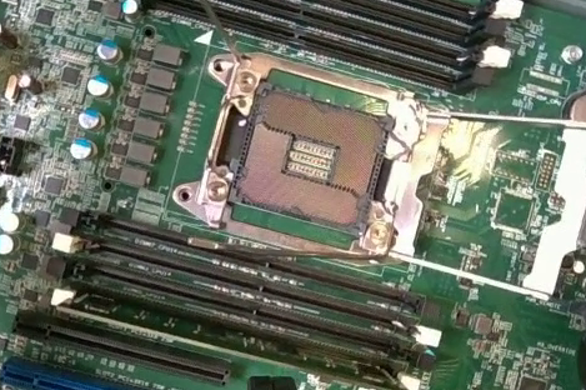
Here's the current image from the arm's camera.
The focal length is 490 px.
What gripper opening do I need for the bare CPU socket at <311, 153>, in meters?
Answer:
0.058
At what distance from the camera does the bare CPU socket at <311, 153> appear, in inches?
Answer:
8.2
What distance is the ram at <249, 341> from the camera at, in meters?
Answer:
0.194
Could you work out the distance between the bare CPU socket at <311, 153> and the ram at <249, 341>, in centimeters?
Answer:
8.2
